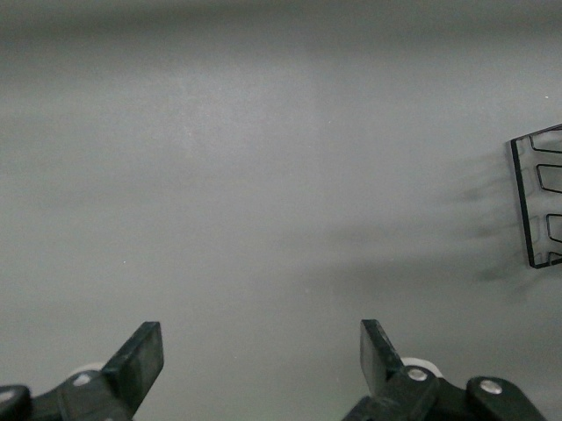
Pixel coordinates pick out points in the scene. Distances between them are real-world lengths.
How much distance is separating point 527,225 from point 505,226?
0.035 meters

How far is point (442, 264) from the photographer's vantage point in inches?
23.04

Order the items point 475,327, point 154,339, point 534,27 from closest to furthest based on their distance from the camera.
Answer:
point 154,339, point 534,27, point 475,327

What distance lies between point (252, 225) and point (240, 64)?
0.859 feet

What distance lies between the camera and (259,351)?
61.6cm

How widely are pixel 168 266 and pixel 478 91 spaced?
59.0 cm

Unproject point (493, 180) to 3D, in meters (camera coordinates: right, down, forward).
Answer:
(0.347, -0.057, 0.561)

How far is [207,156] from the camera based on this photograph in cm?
56.2

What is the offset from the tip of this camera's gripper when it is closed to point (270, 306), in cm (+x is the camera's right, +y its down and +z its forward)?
(-1.4, 10.1, 43.8)

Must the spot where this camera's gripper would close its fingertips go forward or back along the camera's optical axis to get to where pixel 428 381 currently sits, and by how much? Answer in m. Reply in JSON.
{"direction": "back", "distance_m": 0.064}

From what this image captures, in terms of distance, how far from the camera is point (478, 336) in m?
0.605

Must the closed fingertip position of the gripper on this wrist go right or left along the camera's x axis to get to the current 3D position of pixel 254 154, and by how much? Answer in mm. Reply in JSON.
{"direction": "left", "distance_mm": 38}

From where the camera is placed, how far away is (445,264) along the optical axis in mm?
585

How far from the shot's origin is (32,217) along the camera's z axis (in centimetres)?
58.3

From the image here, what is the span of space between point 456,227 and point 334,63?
33.9cm

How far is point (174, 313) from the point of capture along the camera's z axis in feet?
1.993

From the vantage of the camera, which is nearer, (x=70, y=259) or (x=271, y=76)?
(x=271, y=76)

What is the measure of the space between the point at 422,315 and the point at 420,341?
50mm

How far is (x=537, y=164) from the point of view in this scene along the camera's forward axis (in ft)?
1.816

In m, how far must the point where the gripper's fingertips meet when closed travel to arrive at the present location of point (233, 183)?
0.426

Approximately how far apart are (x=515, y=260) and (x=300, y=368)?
42.2 centimetres

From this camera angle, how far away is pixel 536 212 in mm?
566

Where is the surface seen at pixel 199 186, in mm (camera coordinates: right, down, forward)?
(-141, -47, 570)

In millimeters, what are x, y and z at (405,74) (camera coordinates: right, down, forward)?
(193, -223, 537)

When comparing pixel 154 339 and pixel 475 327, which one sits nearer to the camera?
pixel 154 339

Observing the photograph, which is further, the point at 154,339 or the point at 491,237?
the point at 491,237

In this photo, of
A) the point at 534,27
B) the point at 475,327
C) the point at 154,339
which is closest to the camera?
the point at 154,339
